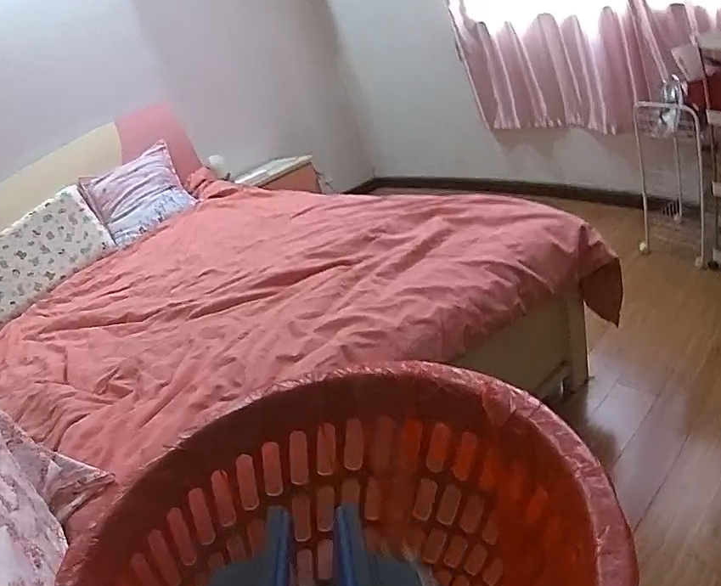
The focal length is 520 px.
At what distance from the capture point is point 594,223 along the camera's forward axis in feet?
6.961

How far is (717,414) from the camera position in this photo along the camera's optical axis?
1031 mm

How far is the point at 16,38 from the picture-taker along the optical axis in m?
1.915

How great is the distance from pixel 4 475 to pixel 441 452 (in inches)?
14.05

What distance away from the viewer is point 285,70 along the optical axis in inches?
113.70

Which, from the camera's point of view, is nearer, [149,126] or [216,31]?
[149,126]

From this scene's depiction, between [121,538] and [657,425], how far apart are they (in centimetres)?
118.7

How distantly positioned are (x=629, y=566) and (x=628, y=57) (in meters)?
2.144

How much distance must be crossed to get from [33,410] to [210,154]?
1.983 m

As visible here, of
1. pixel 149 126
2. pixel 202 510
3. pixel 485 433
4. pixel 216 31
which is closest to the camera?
pixel 485 433

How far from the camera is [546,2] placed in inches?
75.75

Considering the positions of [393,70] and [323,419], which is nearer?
[323,419]

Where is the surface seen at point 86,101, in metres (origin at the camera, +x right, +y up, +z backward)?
(-1.295, 1.011, -2.207)

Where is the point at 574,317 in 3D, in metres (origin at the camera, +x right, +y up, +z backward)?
(0.494, -0.039, -1.139)

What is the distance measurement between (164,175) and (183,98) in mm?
528

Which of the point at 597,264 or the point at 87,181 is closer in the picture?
the point at 597,264

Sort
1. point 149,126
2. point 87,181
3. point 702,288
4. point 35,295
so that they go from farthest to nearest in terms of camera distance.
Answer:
1. point 149,126
2. point 87,181
3. point 35,295
4. point 702,288

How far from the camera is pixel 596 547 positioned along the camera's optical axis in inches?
6.44

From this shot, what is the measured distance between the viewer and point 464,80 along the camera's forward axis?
8.255 ft

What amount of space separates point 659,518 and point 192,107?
8.785 feet

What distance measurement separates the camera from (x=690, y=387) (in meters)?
1.139

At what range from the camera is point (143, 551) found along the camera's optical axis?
0.261m

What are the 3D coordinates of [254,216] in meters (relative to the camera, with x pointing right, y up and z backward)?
(-0.356, 0.270, -1.760)
